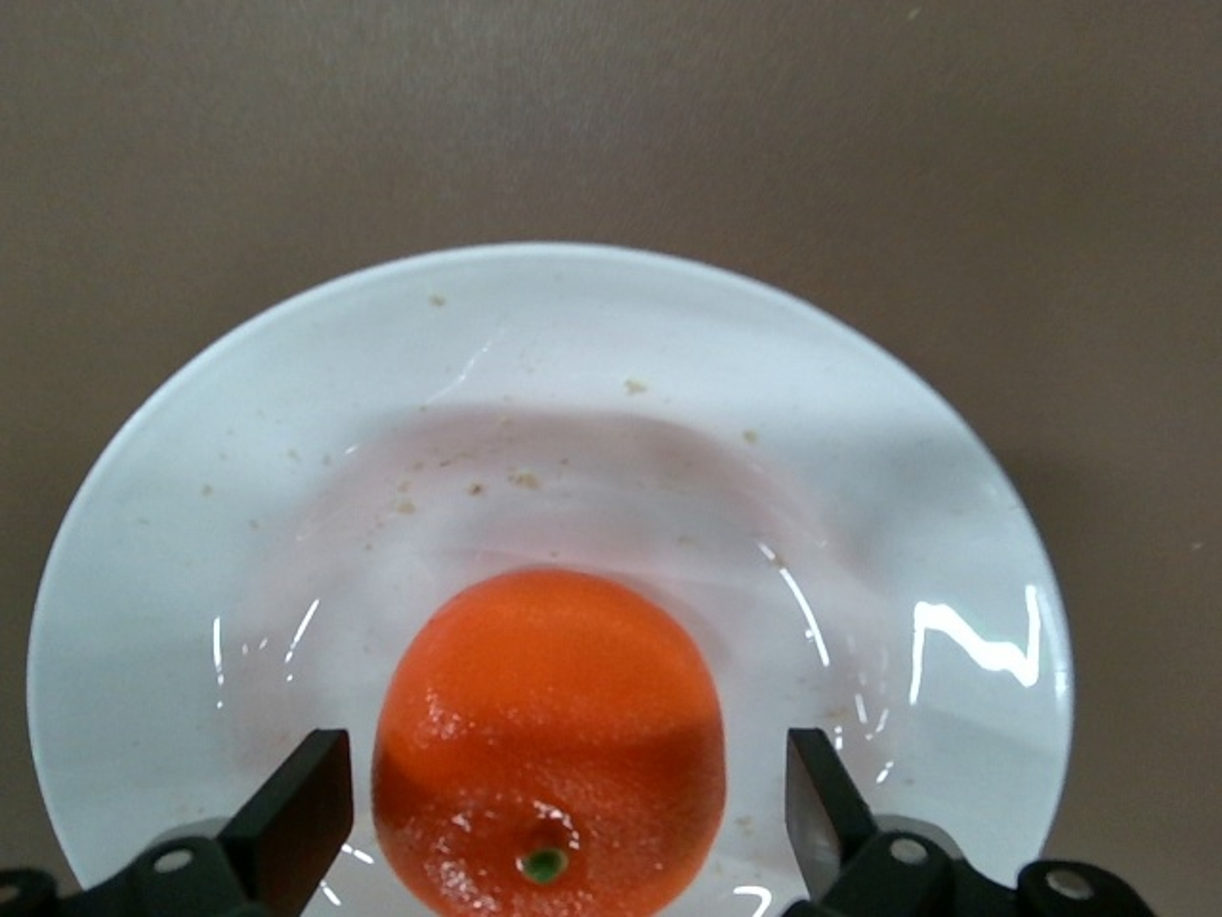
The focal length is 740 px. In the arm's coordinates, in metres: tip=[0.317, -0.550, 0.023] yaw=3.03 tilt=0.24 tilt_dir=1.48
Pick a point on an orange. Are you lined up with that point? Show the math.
Orange: pixel (548, 755)
Where the gripper would land: (570, 746)
Error right in the picture ≈ -0.001 m
Error up in the picture ≈ 0.021 m
Picture right, in the arm's axes = (cos(yaw), sin(yaw)) = (cos(3.03), sin(3.03)) = (-0.994, 0.111)
Picture up, in the arm's axes = (-sin(yaw), cos(yaw)) = (-0.111, -0.994)
Move = error right * picture right + error up * picture up = -0.001 * (-0.994, 0.111) + 0.021 * (-0.111, -0.994) = (-0.001, -0.021) m
New position = tip + move = (0.317, -0.550) + (-0.001, -0.021) = (0.316, -0.571) m
Length of the move = sqrt((-0.001)^2 + (-0.021)^2) = 0.021 m
Lined up (within 0.02 m)? 0.021 >= 0.02, so no
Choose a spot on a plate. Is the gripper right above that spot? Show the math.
Plate: pixel (443, 421)
Where the gripper would land: (570, 746)
Error right in the picture ≈ -0.025 m
Error up in the picture ≈ 0.070 m
Picture right, in the arm's axes = (cos(yaw), sin(yaw)) = (cos(3.03), sin(3.03)) = (-0.994, 0.111)
Picture up, in the arm's axes = (-sin(yaw), cos(yaw)) = (-0.111, -0.994)
Move = error right * picture right + error up * picture up = -0.025 * (-0.994, 0.111) + 0.070 * (-0.111, -0.994) = (0.017, -0.072) m
New position = tip + move = (0.317, -0.550) + (0.017, -0.072) = (0.334, -0.622) m
Length of the move = sqrt(0.017^2 + (-0.072)^2) = 0.074 m
Lined up (within 0.02 m)? 0.074 >= 0.02, so no
